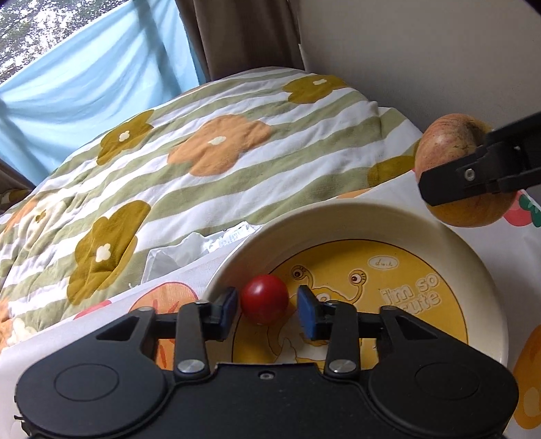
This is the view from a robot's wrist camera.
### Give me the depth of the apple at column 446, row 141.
Roughly 10.7 cm.

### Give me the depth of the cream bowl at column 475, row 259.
Roughly 13.2 cm.

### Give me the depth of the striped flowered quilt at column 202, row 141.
Roughly 68.4 cm.

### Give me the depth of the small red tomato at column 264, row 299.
Roughly 15.2 cm.

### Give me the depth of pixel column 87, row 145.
Roughly 88.4 cm.

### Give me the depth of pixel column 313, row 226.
Roughly 18.7 cm.

